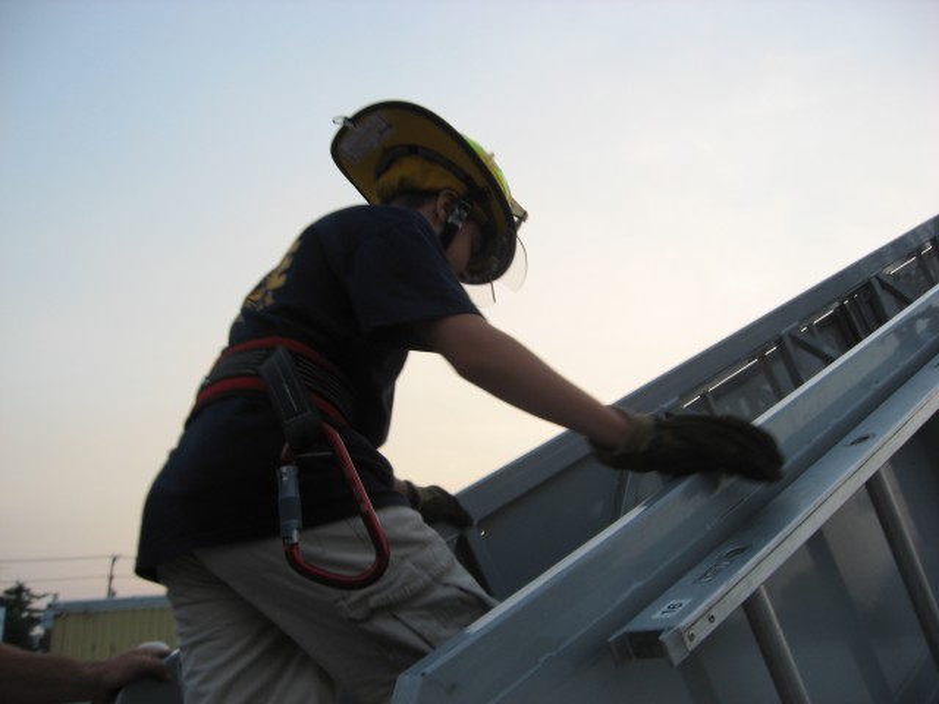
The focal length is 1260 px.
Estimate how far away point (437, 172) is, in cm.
196.4
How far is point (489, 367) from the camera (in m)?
1.560
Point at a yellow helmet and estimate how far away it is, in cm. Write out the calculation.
Pixel: (430, 166)
Edges: (342, 118), (517, 233)
Apparent span = sqrt((517 - 342)**2 + (233 - 118)**2) = 209 px
Real span ~ 33.5 cm
Depth = focal length * real span / apparent span = 1260 * 33.5 / 209 = 202.0 cm
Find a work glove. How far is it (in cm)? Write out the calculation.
Pixel: (694, 446)
Edges: (593, 443), (781, 453)
Apparent span = sqrt((781 - 593)**2 + (453 - 443)**2) = 188 px
Real span ~ 23.3 cm
Depth = focal length * real span / apparent span = 1260 * 23.3 / 188 = 156.2 cm
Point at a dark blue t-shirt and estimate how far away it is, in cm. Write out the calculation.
Pixel: (348, 329)
Edges: (151, 578), (421, 217)
Apparent span = sqrt((421 - 151)**2 + (578 - 217)**2) = 451 px
Real span ~ 57.6 cm
Depth = focal length * real span / apparent span = 1260 * 57.6 / 451 = 160.9 cm
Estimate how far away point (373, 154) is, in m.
2.138
